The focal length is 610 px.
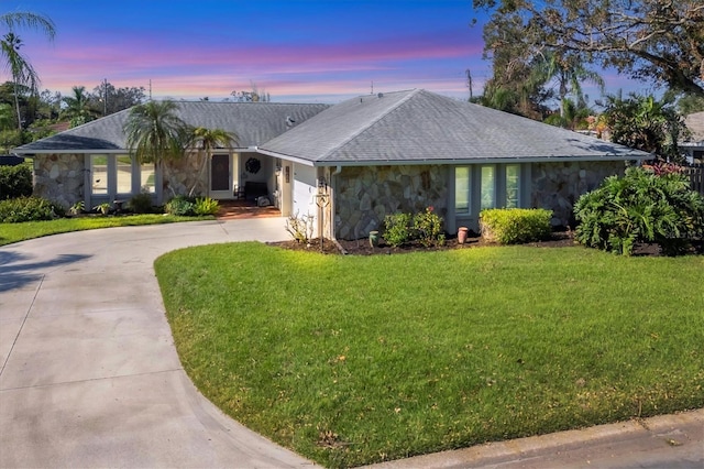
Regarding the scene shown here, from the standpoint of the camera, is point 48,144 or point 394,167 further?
point 48,144

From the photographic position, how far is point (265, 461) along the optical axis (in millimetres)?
5305

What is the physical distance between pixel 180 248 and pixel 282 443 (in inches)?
380

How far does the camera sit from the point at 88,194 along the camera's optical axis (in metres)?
20.7

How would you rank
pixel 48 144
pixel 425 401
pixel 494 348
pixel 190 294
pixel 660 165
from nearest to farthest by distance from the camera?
pixel 425 401, pixel 494 348, pixel 190 294, pixel 660 165, pixel 48 144

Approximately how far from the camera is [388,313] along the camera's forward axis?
8656mm

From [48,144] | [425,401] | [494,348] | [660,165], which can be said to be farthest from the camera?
[48,144]

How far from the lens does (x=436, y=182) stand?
15602mm

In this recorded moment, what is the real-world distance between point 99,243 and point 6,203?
5910mm

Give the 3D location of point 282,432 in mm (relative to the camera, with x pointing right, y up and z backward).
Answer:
(-655, -1853, -5707)

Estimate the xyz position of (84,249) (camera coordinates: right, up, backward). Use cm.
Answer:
(-645, -36, -1465)

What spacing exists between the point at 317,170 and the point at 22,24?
11993 millimetres

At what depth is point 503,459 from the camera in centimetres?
538

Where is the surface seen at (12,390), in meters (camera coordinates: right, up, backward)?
(-3.70, -1.70, -6.62)

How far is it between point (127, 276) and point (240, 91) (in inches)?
1308

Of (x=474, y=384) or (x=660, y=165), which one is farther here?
(x=660, y=165)

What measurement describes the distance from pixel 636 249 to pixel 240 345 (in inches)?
382

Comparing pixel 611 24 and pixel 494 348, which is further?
pixel 611 24

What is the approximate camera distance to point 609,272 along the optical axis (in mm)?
11117

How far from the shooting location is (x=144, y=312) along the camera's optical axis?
31.7 feet

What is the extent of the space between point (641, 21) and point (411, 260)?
805 cm

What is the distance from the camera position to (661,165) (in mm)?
16516

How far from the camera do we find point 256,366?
6.98 m
